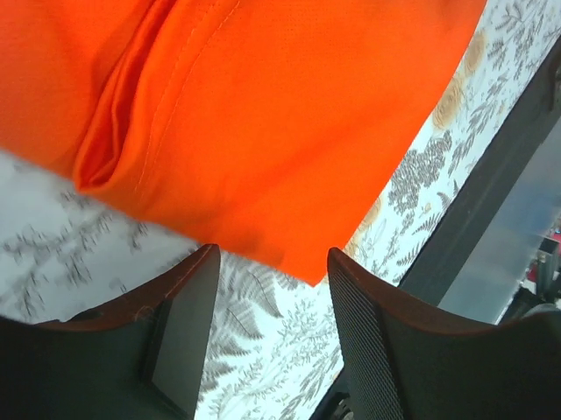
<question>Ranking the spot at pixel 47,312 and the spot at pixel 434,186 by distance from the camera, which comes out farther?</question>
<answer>spot at pixel 434,186</answer>
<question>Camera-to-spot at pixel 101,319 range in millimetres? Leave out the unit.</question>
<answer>71</answer>
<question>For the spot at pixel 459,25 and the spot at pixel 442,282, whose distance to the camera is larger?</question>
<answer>spot at pixel 442,282</answer>
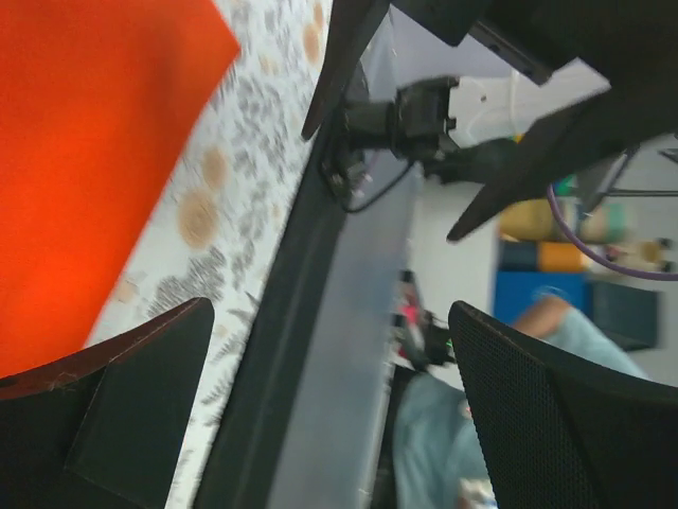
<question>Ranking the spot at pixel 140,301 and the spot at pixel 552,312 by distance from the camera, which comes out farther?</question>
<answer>spot at pixel 552,312</answer>
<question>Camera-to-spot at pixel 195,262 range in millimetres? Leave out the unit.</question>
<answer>299</answer>
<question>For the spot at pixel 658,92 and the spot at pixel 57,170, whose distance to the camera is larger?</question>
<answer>spot at pixel 57,170</answer>
